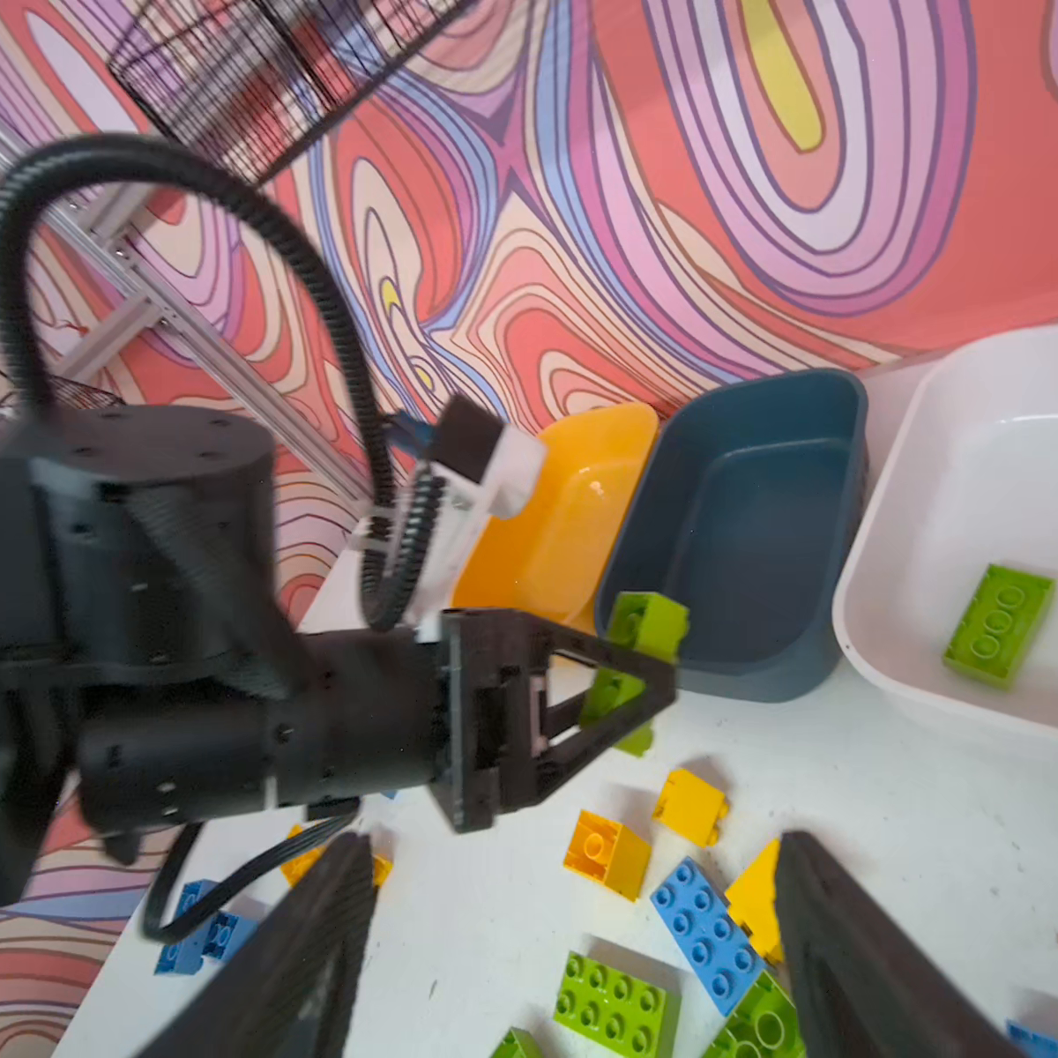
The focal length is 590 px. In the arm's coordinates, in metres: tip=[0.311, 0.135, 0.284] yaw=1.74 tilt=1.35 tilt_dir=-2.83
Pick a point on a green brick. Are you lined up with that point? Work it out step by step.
Green brick: at (1013, 597)
Going straight down, the gripper lands: below the picture
Error right in the picture ~ 0.140 m
Error up in the picture ~ 0.182 m
Picture right, in the arm's axes = (cos(yaw), sin(yaw)) = (cos(1.74), sin(1.74)) = (-0.168, 0.986)
Picture up, in the arm's axes = (-sin(yaw), cos(yaw)) = (-0.986, -0.168)
Move = error right * picture right + error up * picture up = 0.140 * (-0.168, 0.986) + 0.182 * (-0.986, -0.168) = (-0.203, 0.107) m
Target = tip + move = (0.311, 0.135) + (-0.203, 0.107) = (0.108, 0.242) m
Length of the move = sqrt((-0.203)**2 + 0.107**2) = 0.229 m
Lined up (within 0.02 m)? 0.229 >= 0.02, so no
